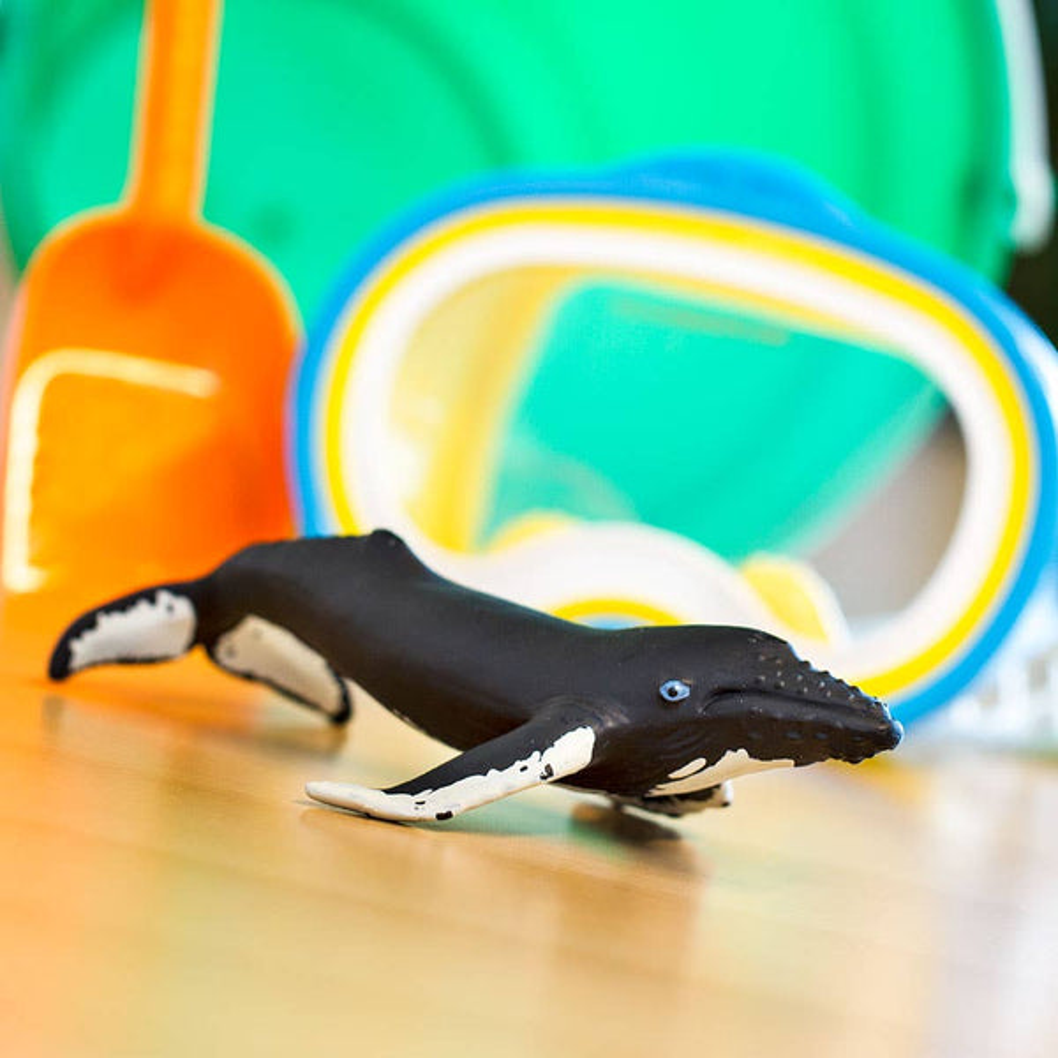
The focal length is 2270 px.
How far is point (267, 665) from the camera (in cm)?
54.2
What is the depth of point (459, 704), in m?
0.45
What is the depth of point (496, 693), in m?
0.44
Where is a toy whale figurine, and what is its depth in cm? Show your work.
Location: (494, 679)
Edge pixels: (85, 616), (896, 743)
Apparent size = sqrt((896 - 85)^2 + (743 - 616)^2) = 821 px
Physical size: about 16.0 cm
Depth = focal length * physical size / apparent size = 2270 * 16.0 / 821 = 44.2 cm
